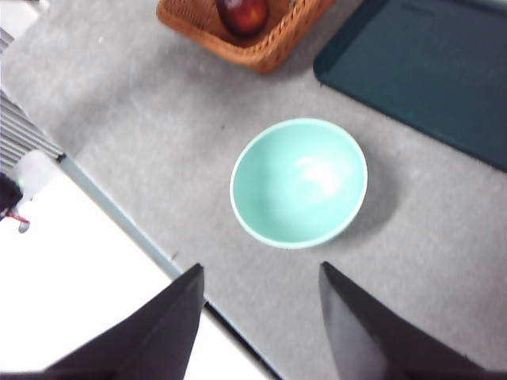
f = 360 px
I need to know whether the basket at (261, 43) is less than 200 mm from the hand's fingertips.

no

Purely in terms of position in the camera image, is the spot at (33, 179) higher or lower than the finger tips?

higher

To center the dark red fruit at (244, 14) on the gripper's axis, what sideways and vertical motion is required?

left by 18 mm, up by 111 mm

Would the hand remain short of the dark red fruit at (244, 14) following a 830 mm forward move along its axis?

no

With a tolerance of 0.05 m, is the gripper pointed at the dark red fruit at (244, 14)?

no

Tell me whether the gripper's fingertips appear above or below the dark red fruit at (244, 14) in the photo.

below

